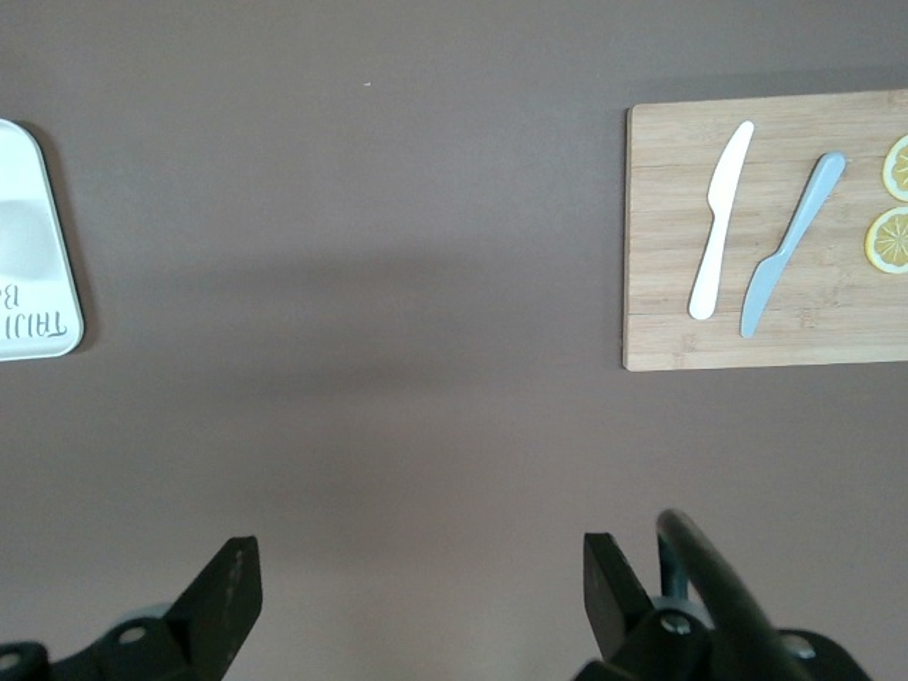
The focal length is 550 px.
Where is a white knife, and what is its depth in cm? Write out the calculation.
Pixel: (727, 173)
Endpoints: (696, 319), (738, 126)
Span in pixels = sqrt((738 - 696)^2 + (319 - 126)^2) = 198 px
True span ≈ 17.0 cm
Depth = focal length * true span / span in pixels = 550 * 17.0 / 198 = 47.2 cm
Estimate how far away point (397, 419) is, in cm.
55.0
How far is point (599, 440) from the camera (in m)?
0.55
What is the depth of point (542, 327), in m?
0.53
